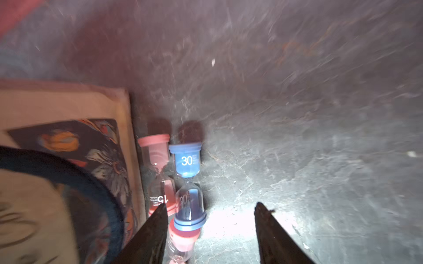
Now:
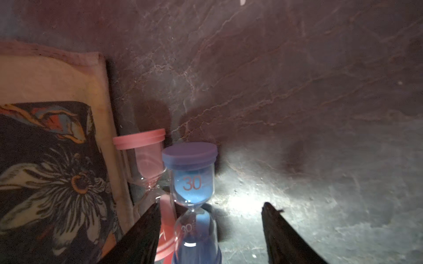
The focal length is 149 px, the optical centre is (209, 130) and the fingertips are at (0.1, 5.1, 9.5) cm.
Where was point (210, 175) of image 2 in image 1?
[197, 158]
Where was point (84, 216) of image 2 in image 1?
[119, 187]
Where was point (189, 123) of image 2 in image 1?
[184, 130]
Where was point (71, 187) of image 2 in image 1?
[113, 168]
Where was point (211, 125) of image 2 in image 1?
[198, 131]
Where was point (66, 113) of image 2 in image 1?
[109, 125]
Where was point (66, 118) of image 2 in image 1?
[109, 128]
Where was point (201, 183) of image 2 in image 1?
[192, 161]
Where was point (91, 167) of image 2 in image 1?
[120, 159]
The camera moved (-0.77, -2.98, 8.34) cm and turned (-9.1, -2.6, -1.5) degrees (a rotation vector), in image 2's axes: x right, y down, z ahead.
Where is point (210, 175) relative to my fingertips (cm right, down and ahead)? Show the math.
Match in image 1: (197, 158)
Lens distortion: small
Without the rotation = (197, 158) rotated by (9.1, 2.6, 1.5) degrees = (204, 134)
Disparity in y = 134 − 175 = -41 px
Pixels from centre = 134 − 130 = 4 px
Depth = (focal length × move down − pixels from centre × move ahead) ÷ disparity = (149 × (-2.98) − 4 × 8.34) ÷ (-41) = (-444.02 − 33.36) ÷ (-41) = -477.38 ÷ (-41) = 11.6 cm
Right of the camera ≈ 0.1 cm
Down from the camera ≈ 3.3 cm
Offset = (right, down, depth) − fingertips = (0.1, 3.3, 11.6) − (0.1, 5.1, 9.5) = (0.0, -1.8, 2.1) cm
Between the fingers? no
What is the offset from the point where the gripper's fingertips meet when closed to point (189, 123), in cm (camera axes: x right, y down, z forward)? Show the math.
Match in image 1: (184, 130)
Lens distortion: small
Without the rotation = (184, 130) rotated by (9.1, 2.6, 1.5) degrees = (191, 106)
Disparity in y = 106 − 123 = -17 px
Pixels from centre = 106 − 130 = -24 px
Depth = (focal length × move down − pixels from centre × move ahead) ÷ disparity = (149 × (-2.98) − (-24) × 8.34) ÷ (-17) = (-444.02 − (-200.16)) ÷ (-17) = -243.86 ÷ (-17) = 14.3 cm
Right of the camera = (x − centre x) × depth ÷ focal length = (189 − 209) × 14.3 ÷ 149 = -1.9 cm
Down from the camera = (y − centre y) × depth ÷ focal length = (123 − 130) × 14.3 ÷ 149 = -0.7 cm
Offset = (right, down, depth) − fingertips = (-1.9, -0.7, 14.3) − (0.1, 5.1, 9.5) = (-2.0, -5.8, 4.8) cm
Between the fingers? no
